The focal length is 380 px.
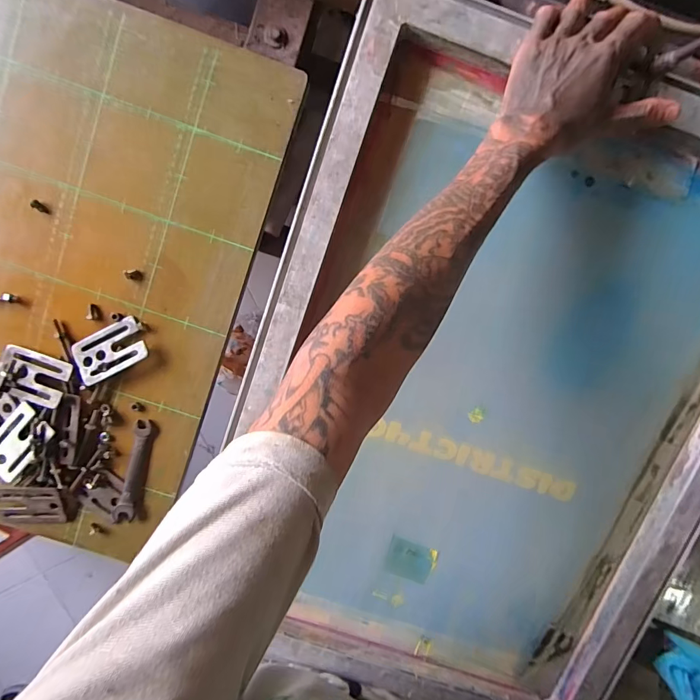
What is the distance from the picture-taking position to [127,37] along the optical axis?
15.35 inches

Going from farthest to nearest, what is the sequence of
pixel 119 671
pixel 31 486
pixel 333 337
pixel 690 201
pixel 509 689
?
pixel 509 689 > pixel 31 486 > pixel 690 201 > pixel 333 337 > pixel 119 671

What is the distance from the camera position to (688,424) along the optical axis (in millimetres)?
429

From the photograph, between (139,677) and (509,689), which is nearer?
(139,677)

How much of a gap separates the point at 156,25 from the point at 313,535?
0.504 m

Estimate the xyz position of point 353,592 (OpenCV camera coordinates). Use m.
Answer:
(0.004, 0.297, 0.478)

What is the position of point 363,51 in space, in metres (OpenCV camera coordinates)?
(0.012, -0.273, 0.346)

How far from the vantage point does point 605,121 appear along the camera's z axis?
32.7 centimetres

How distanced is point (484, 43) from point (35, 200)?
0.479 meters

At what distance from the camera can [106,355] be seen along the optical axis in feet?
1.400

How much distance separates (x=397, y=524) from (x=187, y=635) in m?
0.350

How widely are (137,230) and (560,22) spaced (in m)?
0.452

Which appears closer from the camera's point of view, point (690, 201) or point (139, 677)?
point (139, 677)

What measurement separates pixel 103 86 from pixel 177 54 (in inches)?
3.42

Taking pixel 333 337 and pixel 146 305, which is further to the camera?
pixel 146 305

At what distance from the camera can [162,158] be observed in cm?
40.5

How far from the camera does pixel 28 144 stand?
1.318 feet

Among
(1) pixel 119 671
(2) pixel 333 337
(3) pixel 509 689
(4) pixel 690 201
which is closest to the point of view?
(1) pixel 119 671

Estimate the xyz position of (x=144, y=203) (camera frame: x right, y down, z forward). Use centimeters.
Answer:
(-22.4, -16.0, 41.3)

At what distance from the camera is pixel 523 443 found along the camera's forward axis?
0.443m

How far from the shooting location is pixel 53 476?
435mm

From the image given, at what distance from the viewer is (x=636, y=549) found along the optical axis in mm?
448

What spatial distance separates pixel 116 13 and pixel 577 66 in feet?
1.468
